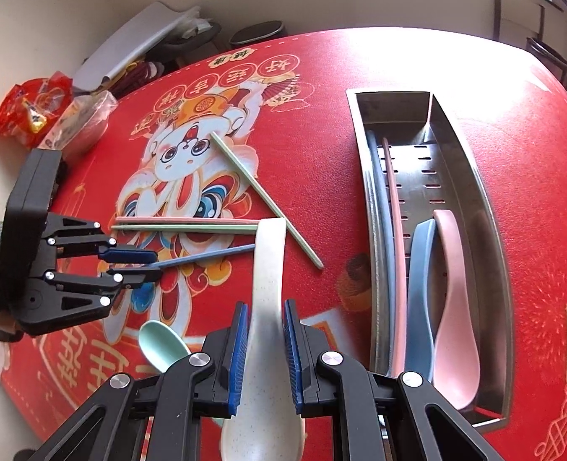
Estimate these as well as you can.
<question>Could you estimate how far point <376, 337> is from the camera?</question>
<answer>About 12.5 cm.</answer>
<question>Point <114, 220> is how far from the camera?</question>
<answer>About 29.8 cm.</answer>
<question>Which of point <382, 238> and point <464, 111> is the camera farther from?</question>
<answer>Point <464, 111>.</answer>
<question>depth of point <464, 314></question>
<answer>About 13.5 cm.</answer>
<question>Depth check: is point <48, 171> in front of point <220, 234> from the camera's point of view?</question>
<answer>Yes.</answer>
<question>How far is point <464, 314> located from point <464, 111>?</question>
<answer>About 23.8 cm.</answer>
